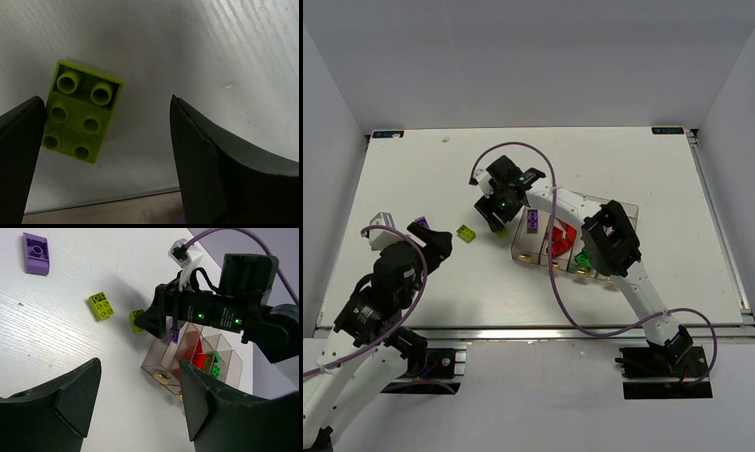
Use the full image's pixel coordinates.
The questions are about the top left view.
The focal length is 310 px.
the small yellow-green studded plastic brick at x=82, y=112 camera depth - 14.3 cm
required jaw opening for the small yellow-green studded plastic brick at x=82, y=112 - 3.1 cm
